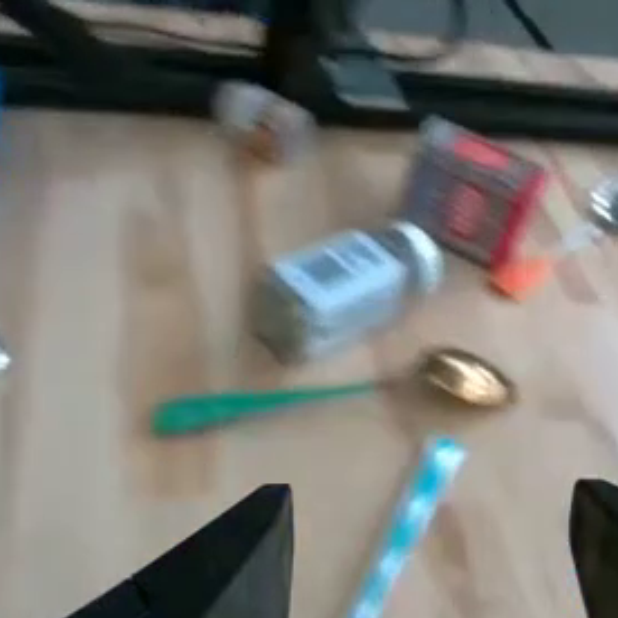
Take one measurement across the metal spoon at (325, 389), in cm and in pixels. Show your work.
True size ≈ 18.6 cm
Endpoints: (160, 403), (505, 374)
Apparent size = √((505 − 160)² + (403 − 374)²) = 346 px
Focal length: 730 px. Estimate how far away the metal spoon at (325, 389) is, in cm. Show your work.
Depth = focal length × true size ÷ apparent size = 730 × 18.6 ÷ 346 = 39.2 cm
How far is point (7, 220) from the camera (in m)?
0.429
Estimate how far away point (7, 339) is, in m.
0.370
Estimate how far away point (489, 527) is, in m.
0.355
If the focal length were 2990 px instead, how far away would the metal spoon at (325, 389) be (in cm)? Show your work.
Depth = focal length × true size ÷ apparent size = 2990 × 18.6 ÷ 346 = 160.7 cm
